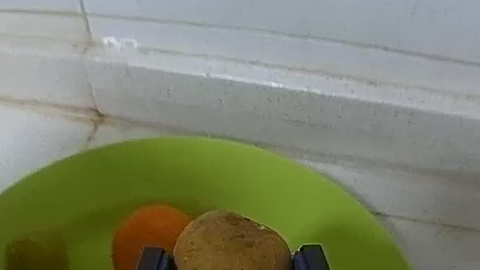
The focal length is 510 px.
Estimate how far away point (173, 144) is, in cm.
24.9
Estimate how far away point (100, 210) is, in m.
0.233
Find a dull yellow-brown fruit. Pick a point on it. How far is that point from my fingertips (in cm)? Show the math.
Where the fingertips would meet: pixel (235, 263), depth ≈ 12.9 cm
Dull yellow-brown fruit: pixel (235, 265), depth ≈ 11.0 cm
Forward = object depth - fingertip depth = 11.0 - 12.9 = -1.9 cm
Right of the fingertips ≈ 0.0 cm
Down from the fingertips ≈ -0.5 cm
Straight-line distance = √(forward² + right² + down²) = √((-1.9)² + 0.0² + (-0.5)²) = 2.0 cm
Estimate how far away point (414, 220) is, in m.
0.231
